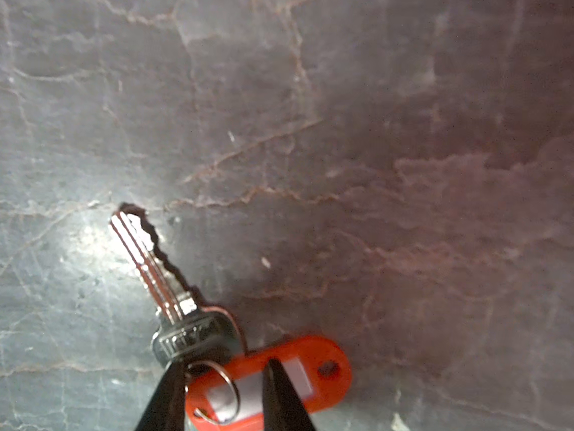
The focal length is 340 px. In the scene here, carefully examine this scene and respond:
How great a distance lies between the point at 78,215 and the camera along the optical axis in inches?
3.22

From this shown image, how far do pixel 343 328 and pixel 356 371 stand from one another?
0.047 feet

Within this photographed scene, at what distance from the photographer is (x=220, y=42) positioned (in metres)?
0.07

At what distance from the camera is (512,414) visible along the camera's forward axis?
0.375ft

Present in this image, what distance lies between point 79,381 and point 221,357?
4.7 centimetres

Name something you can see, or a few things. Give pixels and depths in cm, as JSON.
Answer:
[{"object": "table", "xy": [212, 52], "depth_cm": 7.3}]

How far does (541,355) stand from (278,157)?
0.283 feet

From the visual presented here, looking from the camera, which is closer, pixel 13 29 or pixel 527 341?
pixel 13 29

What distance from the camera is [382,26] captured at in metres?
0.08

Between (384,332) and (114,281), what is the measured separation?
0.07 metres

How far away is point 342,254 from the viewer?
0.305 ft

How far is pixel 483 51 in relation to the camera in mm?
80

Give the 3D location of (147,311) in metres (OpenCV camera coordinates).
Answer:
(-0.040, 0.026, 0.093)

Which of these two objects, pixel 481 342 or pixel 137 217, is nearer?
pixel 137 217

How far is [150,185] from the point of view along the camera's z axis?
81 mm

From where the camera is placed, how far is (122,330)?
0.309 feet

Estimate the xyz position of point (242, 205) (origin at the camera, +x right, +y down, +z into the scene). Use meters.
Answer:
(-0.012, -0.003, 0.086)
